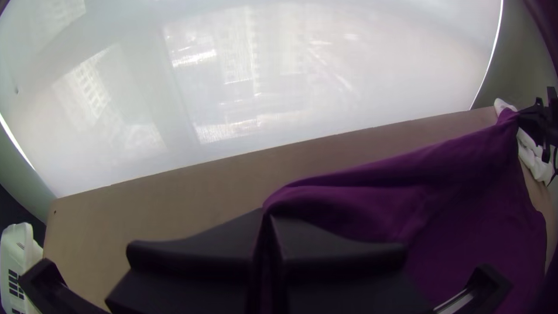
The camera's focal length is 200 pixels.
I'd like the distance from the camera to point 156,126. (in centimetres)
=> 40.6 centimetres
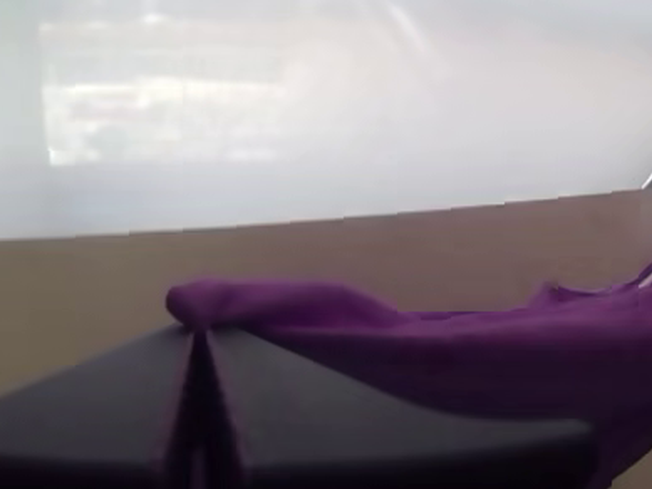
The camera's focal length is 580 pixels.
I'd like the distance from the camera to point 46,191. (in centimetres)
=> 72.8 centimetres
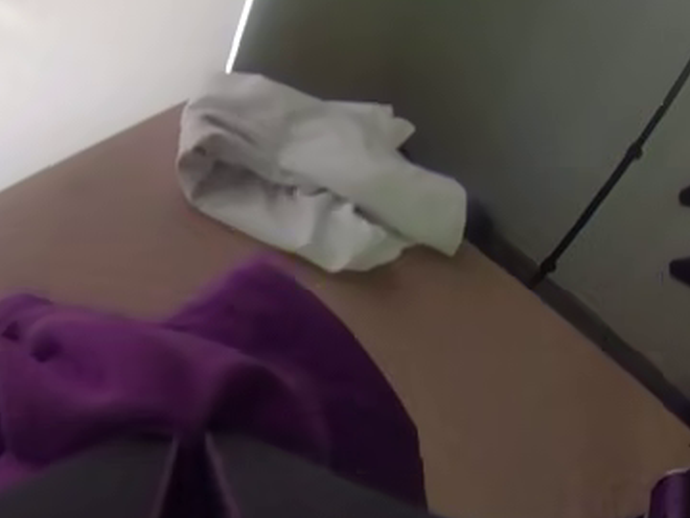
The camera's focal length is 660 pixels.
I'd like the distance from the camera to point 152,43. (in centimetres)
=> 96.1 centimetres
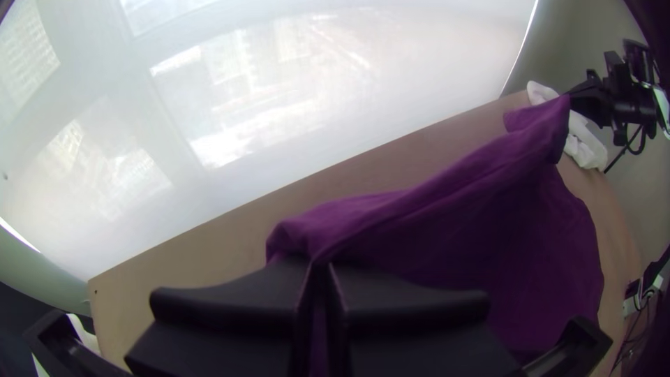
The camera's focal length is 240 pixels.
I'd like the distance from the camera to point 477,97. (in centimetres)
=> 79.9 centimetres
